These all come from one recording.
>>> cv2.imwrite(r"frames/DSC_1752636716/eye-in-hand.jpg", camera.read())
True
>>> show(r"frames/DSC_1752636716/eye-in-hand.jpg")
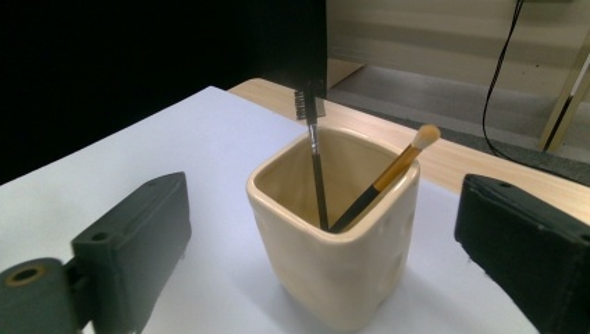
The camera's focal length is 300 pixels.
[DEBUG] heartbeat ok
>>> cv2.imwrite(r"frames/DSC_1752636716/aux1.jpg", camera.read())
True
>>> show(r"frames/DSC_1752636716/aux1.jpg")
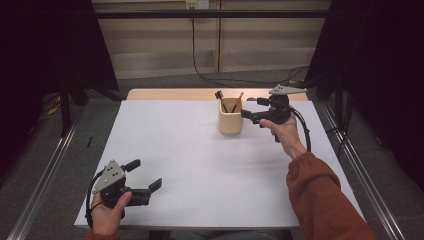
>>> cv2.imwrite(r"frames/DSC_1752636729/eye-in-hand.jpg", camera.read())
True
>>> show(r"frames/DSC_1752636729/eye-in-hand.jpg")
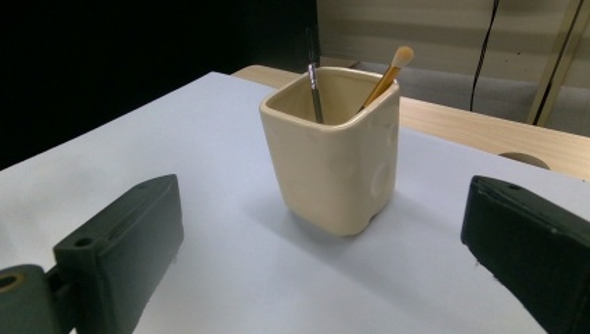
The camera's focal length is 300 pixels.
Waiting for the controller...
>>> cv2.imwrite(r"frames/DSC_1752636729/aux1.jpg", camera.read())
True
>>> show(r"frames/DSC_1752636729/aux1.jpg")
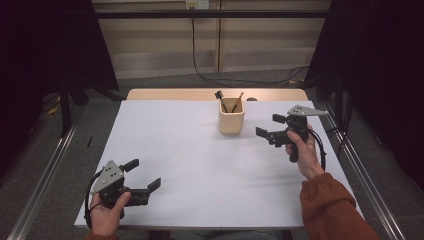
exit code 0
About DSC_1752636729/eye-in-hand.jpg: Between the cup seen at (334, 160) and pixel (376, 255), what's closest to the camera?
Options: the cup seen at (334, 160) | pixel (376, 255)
the cup seen at (334, 160)
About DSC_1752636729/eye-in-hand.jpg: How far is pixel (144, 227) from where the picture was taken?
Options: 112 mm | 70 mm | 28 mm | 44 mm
70 mm
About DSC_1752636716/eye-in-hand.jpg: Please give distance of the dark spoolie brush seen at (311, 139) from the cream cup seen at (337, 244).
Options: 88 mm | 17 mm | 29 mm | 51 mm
88 mm
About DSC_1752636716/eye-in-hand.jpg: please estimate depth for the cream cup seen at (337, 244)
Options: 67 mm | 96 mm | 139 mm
139 mm
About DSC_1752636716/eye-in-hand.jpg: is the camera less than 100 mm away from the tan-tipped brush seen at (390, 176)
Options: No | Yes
No
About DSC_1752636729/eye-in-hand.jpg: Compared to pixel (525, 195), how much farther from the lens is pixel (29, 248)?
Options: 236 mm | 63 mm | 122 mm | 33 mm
236 mm
